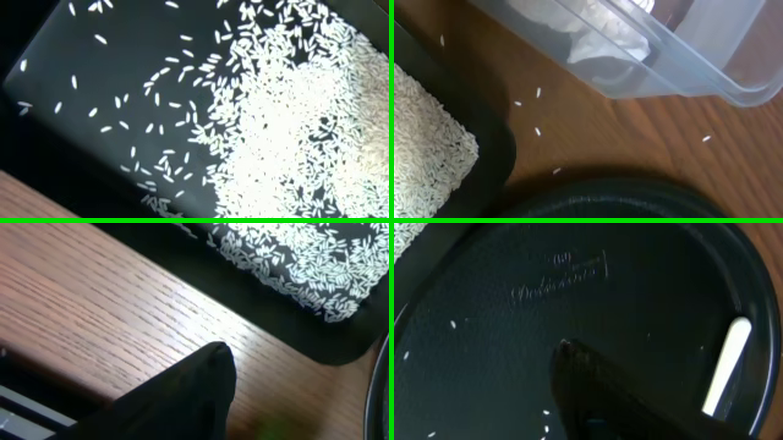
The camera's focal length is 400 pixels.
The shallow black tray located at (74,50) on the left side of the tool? yes
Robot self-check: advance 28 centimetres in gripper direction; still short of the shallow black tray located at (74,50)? no
